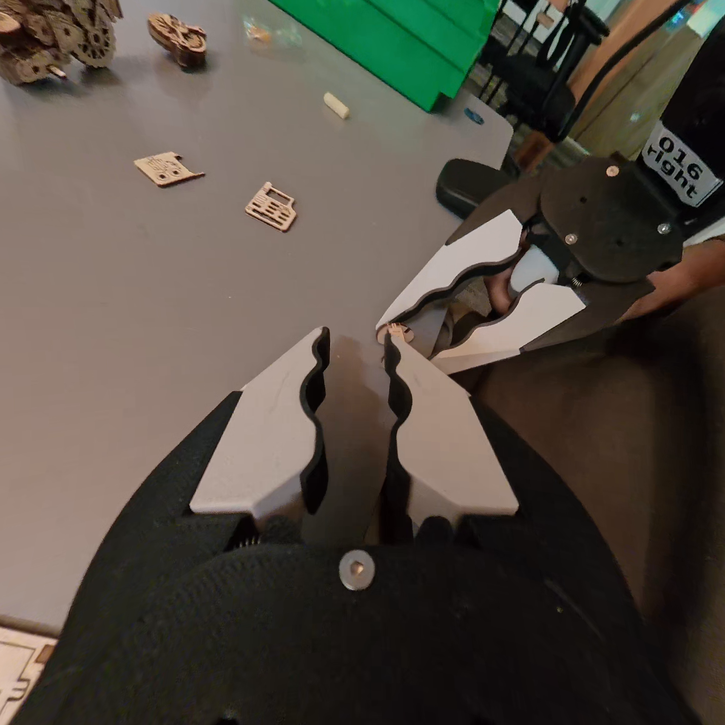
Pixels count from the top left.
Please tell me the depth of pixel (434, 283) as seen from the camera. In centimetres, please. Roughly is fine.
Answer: about 18 cm
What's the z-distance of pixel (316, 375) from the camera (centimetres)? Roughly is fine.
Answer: about 10 cm
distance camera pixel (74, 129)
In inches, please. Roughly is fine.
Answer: about 7 in
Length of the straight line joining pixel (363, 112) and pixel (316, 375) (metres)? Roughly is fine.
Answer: about 0.34 m
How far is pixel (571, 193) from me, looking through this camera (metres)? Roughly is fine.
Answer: about 0.17 m
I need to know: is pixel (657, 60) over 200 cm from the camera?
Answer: yes
